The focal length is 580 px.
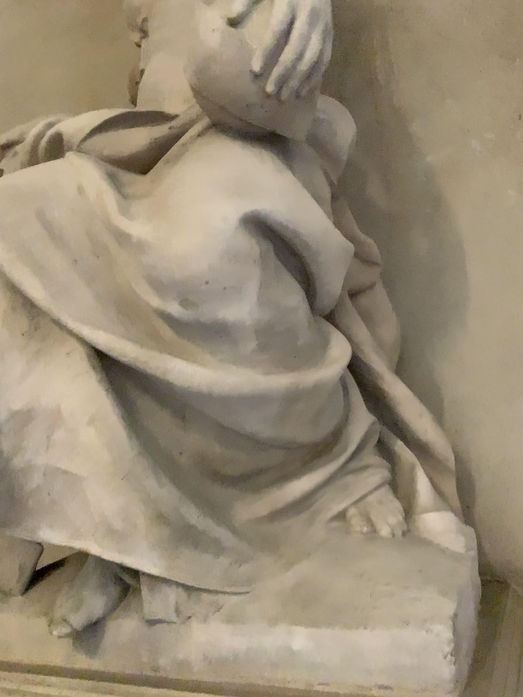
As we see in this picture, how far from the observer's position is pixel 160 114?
167cm

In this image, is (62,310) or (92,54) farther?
(92,54)

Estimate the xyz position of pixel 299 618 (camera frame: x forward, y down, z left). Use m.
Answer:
(1.28, 0.60, -0.08)

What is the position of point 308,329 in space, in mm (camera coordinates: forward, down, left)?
(1489, -44, -115)

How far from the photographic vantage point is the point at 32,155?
1831mm

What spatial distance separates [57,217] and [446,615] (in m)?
1.26

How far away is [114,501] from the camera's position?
4.47 ft

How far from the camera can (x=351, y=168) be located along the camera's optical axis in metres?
2.40

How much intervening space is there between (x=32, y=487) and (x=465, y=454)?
4.63 feet

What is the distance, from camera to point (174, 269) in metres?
1.24

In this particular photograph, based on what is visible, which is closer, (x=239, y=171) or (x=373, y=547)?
(x=239, y=171)

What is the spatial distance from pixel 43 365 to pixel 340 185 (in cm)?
148

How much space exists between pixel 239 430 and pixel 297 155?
0.74 m

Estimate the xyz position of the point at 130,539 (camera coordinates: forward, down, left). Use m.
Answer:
(1.38, 0.45, 0.31)

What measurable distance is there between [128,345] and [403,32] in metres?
1.76

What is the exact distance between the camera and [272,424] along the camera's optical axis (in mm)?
1457

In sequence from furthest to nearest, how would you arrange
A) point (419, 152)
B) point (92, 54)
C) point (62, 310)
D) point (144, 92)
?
1. point (92, 54)
2. point (419, 152)
3. point (144, 92)
4. point (62, 310)

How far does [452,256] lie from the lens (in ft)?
6.86

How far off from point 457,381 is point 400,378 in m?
0.21

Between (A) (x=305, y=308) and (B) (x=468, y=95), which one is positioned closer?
(A) (x=305, y=308)

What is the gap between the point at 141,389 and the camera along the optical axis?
1.45 meters

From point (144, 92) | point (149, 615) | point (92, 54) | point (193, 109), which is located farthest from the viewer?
point (92, 54)

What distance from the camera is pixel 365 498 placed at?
1646mm
